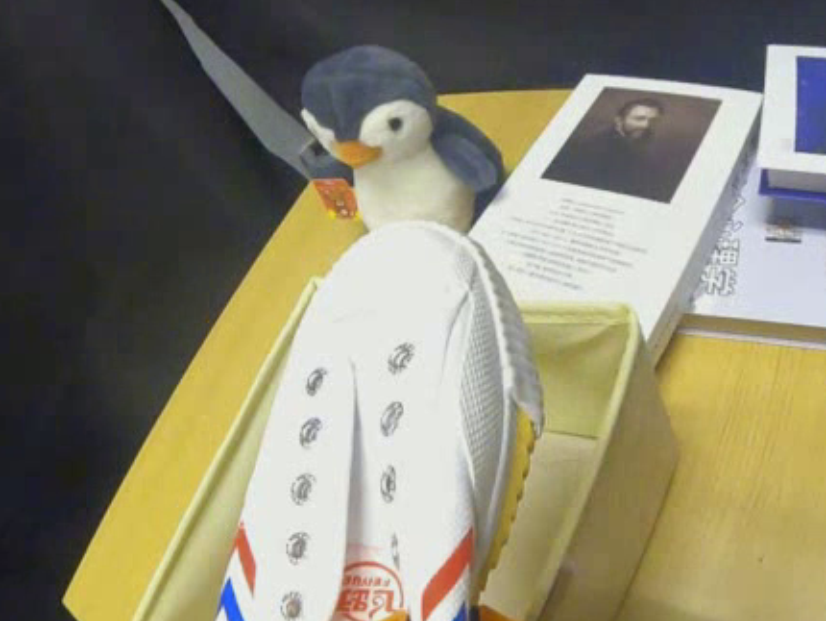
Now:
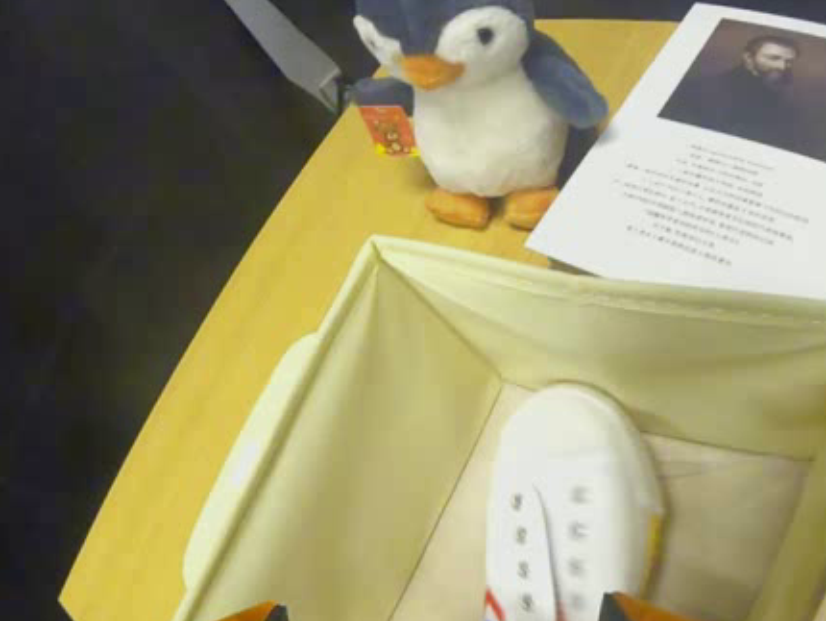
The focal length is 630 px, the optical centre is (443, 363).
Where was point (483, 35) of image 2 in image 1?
[393, 124]
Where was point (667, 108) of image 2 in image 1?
[549, 169]
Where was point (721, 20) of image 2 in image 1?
[603, 88]
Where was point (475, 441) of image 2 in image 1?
hidden
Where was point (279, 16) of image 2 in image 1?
[258, 91]
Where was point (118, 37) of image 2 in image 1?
[113, 109]
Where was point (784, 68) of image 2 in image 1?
[647, 126]
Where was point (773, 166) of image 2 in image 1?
[623, 210]
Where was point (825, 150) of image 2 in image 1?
[667, 193]
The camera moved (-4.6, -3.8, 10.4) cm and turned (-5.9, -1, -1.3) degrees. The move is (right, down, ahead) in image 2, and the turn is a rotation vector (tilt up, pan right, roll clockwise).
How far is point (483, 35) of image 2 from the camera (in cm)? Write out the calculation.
Same point in image 1: (393, 124)
Lens distortion: too large to triangulate
Depth ≈ 29.9 cm
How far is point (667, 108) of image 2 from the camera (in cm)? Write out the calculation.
Same point in image 1: (549, 169)
Lens distortion: too large to triangulate
Depth ≈ 35.2 cm
